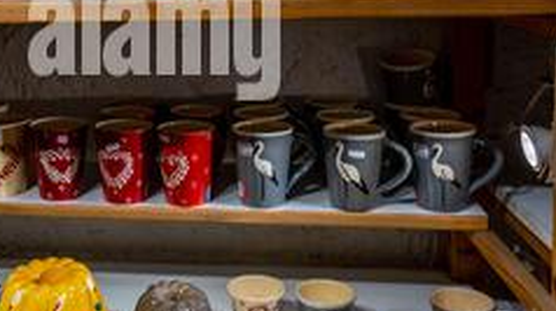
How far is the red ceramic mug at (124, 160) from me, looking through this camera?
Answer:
1.147m
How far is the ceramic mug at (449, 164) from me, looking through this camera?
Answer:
1.091m
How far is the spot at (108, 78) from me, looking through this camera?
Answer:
1.406m
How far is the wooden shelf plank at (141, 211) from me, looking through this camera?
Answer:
1.139m
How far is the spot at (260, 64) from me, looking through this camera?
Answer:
1.373m
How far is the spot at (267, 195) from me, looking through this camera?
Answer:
1.124m
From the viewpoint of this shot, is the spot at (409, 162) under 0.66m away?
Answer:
no
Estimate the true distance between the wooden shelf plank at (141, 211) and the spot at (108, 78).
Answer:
0.309m
